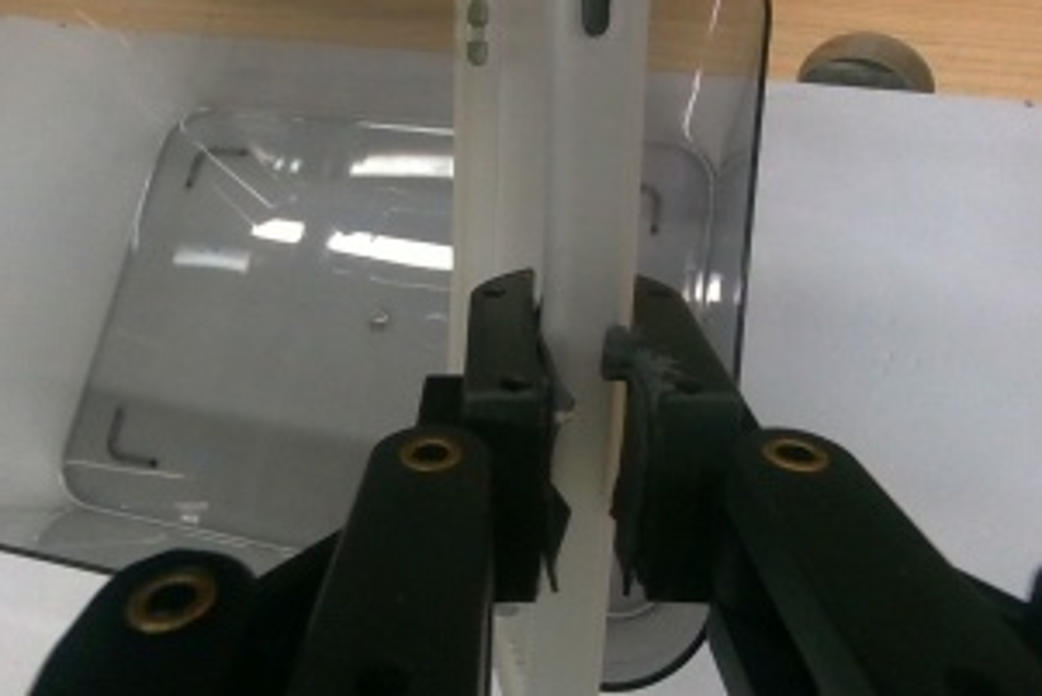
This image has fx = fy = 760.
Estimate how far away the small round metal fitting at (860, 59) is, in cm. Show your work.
Physical span ≈ 4.3 cm
Opposite edges: (812, 55), (926, 65)
Apparent span = √((926 - 812)² + (65 - 55)²) = 114 px
Distance from the camera = focal length · physical span / apparent span = 760 · 4.3 / 114 = 28.7 cm
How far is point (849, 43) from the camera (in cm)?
29.9
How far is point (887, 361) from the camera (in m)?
0.24
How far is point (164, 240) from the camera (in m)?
0.30
